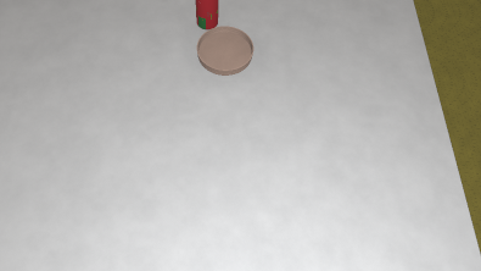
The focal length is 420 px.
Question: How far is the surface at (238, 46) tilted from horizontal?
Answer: 0 degrees.

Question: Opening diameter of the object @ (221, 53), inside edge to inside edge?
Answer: 5.0 inches.

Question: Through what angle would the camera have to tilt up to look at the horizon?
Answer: 62 degrees.

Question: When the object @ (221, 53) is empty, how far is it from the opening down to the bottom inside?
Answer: 0.6 inches.

